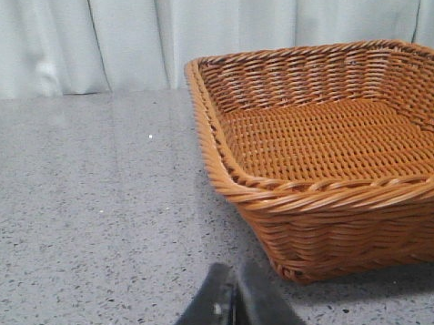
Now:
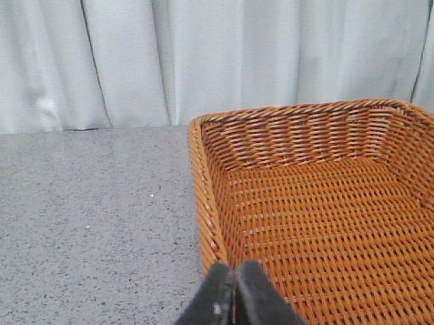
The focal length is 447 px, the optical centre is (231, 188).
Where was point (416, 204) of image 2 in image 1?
[416, 128]
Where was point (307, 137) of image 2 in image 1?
[305, 79]
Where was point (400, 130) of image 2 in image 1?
[398, 67]
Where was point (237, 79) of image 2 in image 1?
[234, 39]
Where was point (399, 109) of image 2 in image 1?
[397, 48]
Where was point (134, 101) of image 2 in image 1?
[133, 63]
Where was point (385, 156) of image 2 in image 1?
[384, 95]
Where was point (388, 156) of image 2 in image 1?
[387, 94]
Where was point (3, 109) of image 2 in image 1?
[3, 74]
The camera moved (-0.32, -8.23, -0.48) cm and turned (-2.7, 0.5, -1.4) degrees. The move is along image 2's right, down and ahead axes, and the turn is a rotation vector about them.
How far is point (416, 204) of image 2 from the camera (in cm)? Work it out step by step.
Same point in image 1: (416, 128)
Lens distortion: small
Without the rotation = (416, 128) rotated by (2.7, -0.5, 1.4) degrees = (414, 111)
Shift in y = 111 - 204 = -93 px
Pixels from centre = 111 - 188 = -77 px
Depth = (focal length · move down - pixels from centre · move ahead) / shift = (447 · (-8.23) - (-77) · (-0.48)) / (-93) = (-3678.81 - 36.96) / (-93) = -3715.77 / (-93) = 40.0 cm
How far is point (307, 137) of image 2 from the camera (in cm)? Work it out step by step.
Same point in image 1: (305, 79)
Lens distortion: small
Without the rotation = (305, 79) rotated by (2.7, -0.5, 1.4) degrees = (305, 58)
Shift in y = 58 - 137 = -79 px
Pixels from centre = 58 - 188 = -130 px
Depth = (focal length · move down - pixels from centre · move ahead) / shift = (447 · (-8.23) - (-130) · (-0.48)) / (-79) = (-3678.81 - 62.4) / (-79) = -3741.21 / (-79) = 47.4 cm
